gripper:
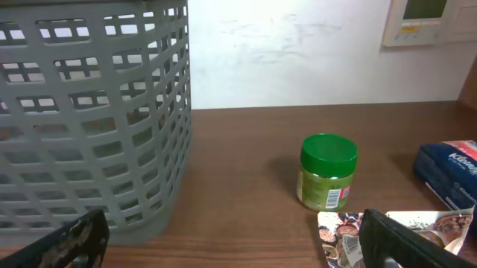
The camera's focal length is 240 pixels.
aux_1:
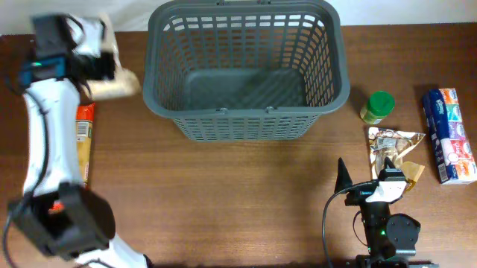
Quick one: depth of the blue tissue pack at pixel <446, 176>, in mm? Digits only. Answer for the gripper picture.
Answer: 306
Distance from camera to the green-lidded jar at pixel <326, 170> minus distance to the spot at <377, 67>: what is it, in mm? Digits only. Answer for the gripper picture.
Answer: -294
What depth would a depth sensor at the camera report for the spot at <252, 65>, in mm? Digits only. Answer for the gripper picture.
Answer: 570
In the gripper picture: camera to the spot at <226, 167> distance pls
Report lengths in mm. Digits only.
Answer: 402
